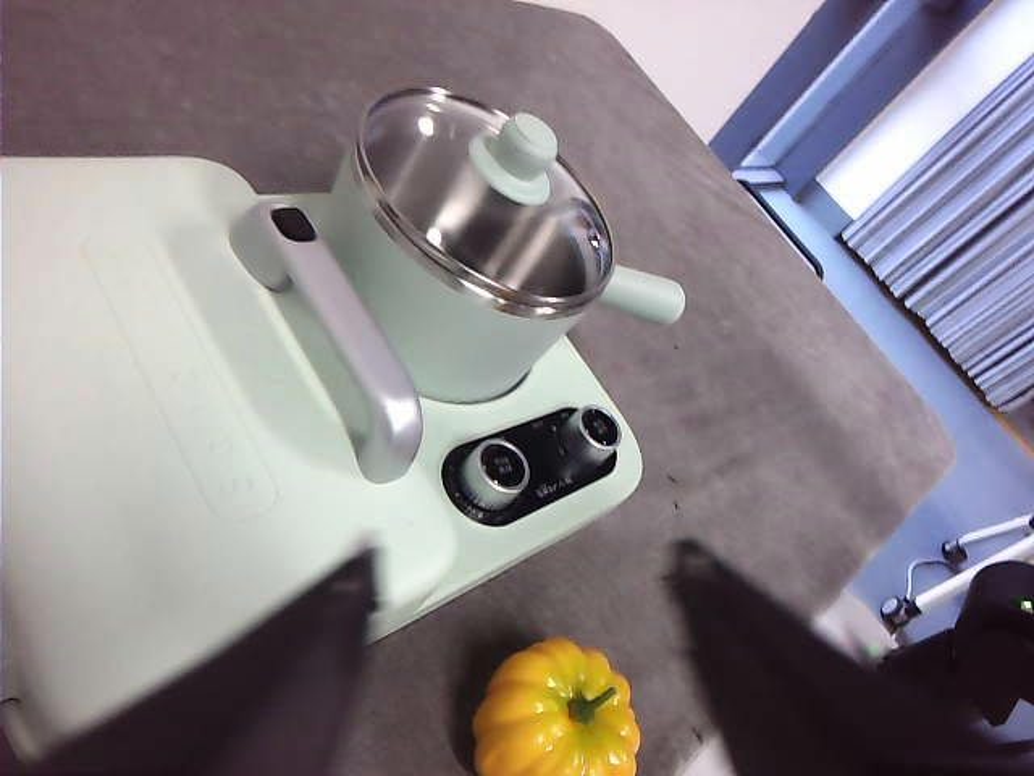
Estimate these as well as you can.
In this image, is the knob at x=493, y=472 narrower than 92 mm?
Yes.
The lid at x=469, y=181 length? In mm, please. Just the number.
152
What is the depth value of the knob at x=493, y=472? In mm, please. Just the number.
375
